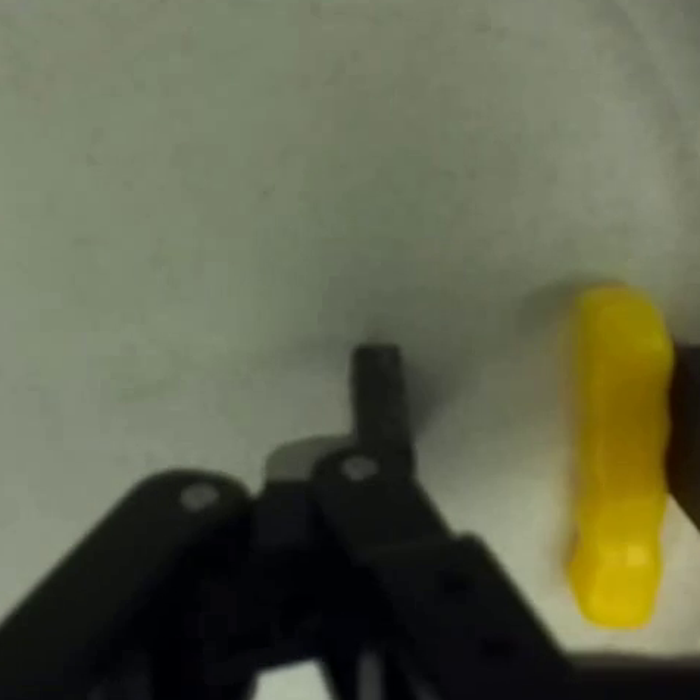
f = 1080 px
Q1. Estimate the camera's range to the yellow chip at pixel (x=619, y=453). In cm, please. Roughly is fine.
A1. That's 16 cm.

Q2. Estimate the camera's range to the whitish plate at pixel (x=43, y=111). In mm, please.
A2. Its depth is about 171 mm.

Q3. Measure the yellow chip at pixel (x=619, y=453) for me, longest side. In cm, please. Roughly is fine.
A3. That's around 6 cm.

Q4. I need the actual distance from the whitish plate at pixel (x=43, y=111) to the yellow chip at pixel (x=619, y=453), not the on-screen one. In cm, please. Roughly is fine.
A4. Roughly 10 cm in a straight line.

